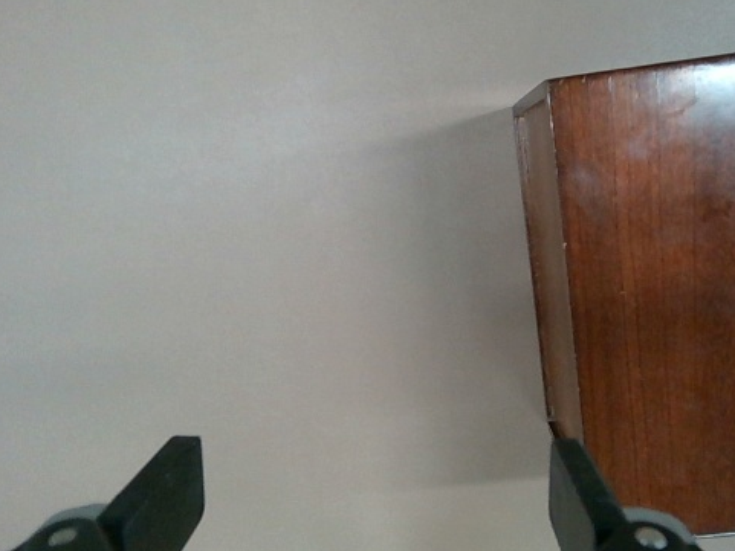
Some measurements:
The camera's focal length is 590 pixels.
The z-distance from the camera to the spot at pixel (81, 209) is 66.9 centimeters.
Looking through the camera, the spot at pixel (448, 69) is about 58.7 centimeters away.
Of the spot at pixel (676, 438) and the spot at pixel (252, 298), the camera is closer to the spot at pixel (676, 438).
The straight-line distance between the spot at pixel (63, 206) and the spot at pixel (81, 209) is 2.1 centimeters.
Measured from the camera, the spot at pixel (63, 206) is 67.2 centimeters away.
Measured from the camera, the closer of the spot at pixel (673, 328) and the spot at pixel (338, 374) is the spot at pixel (673, 328).
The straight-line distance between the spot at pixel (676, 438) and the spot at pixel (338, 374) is 35.7 centimeters.
